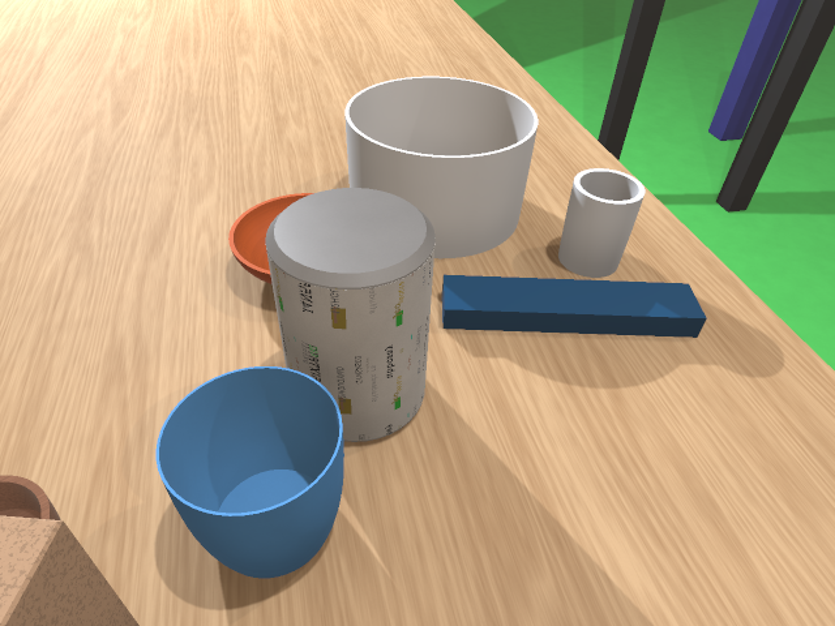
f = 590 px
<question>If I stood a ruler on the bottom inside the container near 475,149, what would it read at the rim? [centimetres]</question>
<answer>7.7 centimetres.</answer>
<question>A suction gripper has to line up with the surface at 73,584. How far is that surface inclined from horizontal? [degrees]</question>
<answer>90 deg.</answer>
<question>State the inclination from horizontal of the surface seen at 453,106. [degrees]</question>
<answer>89 deg.</answer>
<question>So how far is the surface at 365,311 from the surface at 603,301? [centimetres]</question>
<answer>18.9 centimetres.</answer>
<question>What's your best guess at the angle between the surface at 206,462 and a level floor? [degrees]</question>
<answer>82 deg.</answer>
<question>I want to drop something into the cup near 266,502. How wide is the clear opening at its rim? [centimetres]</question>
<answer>6.7 centimetres.</answer>
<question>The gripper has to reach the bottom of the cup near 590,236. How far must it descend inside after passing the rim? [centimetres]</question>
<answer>5.4 centimetres.</answer>
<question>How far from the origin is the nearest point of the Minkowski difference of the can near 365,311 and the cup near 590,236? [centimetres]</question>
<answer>14.5 centimetres.</answer>
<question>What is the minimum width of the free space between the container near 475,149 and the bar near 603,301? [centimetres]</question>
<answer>3.9 centimetres.</answer>
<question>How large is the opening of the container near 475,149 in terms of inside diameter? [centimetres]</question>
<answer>13.2 centimetres.</answer>
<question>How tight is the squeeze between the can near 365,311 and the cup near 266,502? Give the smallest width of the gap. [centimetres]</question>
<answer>1.4 centimetres.</answer>
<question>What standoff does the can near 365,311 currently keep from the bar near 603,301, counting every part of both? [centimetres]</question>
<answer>3.5 centimetres.</answer>
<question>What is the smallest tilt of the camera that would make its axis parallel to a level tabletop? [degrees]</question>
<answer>42 deg.</answer>
